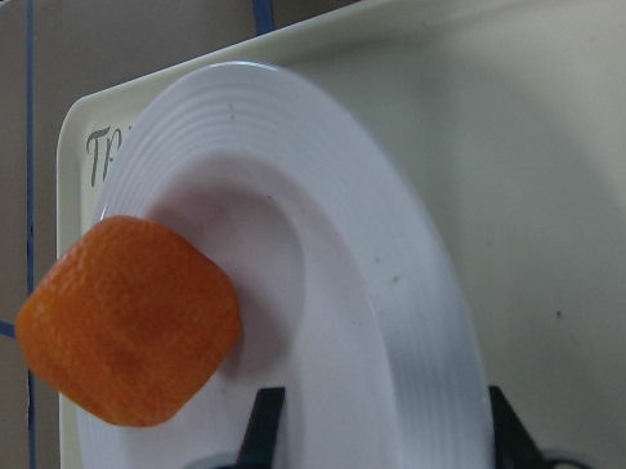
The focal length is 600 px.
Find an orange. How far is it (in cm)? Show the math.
Location: (128, 326)
Edges: (70, 397), (191, 246)
Size in pixels = sqrt((191 - 70)^2 + (397 - 246)^2) = 193 px
Real size ≈ 6.0 cm
Depth = focal length * real size / size in pixels = 600 * 6.0 / 193 = 18.7 cm
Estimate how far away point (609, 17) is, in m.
0.154
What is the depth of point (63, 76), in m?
0.374
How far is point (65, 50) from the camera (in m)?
0.373
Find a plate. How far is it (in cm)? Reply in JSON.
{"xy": [242, 159], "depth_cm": 17.0}
